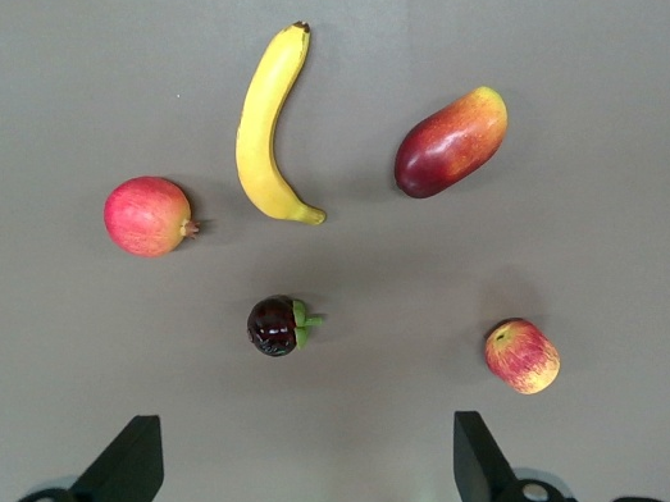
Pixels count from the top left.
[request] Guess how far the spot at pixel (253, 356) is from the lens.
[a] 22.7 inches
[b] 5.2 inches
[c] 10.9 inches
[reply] a
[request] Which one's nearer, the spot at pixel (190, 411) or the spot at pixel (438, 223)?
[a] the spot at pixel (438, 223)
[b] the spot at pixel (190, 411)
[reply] a
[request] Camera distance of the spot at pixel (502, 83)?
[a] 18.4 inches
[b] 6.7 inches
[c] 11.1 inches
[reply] a
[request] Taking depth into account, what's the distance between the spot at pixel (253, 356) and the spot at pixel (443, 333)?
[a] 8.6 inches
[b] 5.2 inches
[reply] a
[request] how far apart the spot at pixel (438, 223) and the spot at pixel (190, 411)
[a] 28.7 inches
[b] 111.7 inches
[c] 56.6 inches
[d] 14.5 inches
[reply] d
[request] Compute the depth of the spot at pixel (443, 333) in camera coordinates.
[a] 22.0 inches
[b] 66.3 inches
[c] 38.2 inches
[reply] a
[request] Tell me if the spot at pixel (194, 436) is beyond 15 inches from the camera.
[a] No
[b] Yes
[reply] b
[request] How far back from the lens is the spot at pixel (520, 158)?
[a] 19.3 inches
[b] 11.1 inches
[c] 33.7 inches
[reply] a
